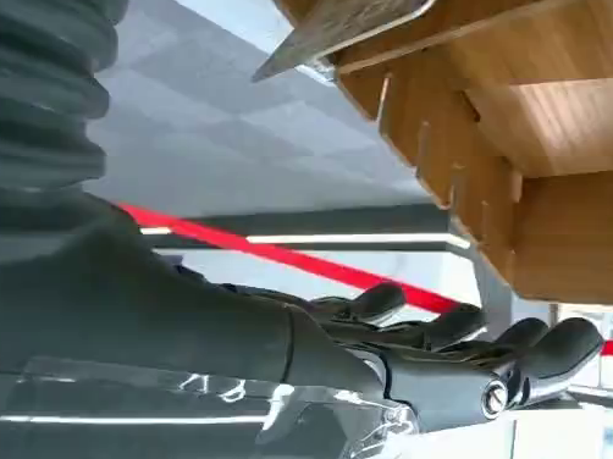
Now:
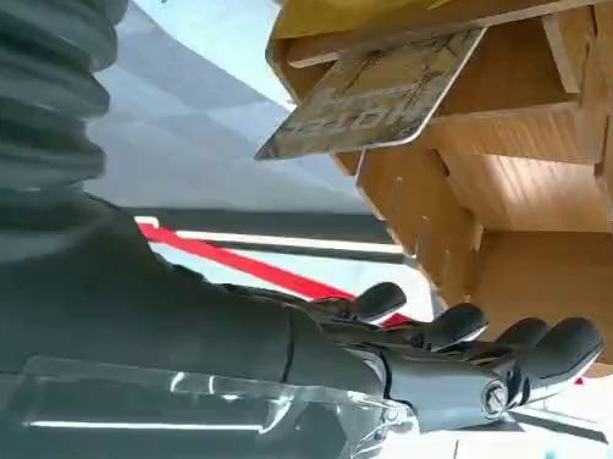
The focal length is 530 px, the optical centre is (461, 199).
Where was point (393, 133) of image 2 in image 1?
[402, 11]
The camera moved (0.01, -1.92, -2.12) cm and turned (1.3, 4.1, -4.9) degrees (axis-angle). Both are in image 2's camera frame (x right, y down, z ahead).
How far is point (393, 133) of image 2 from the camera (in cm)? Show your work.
Same point in image 1: (402, 11)
Lens distortion: small
With the camera's turn undone = (402, 11) rotated by (-1.3, -4.1, 4.9) degrees = (380, 17)
Parallax in y = 17 - 133 = -116 px
Pixels from centre = 17 - 199 = -182 px
Depth = (focal length × move down - pixels from centre × move ahead) / parallax = (530 × (-1.92) - (-182) × (-2.12)) / (-116) = (-1017.6 - 385.84) / (-116) = -1403.44 / (-116) = 12.1 cm
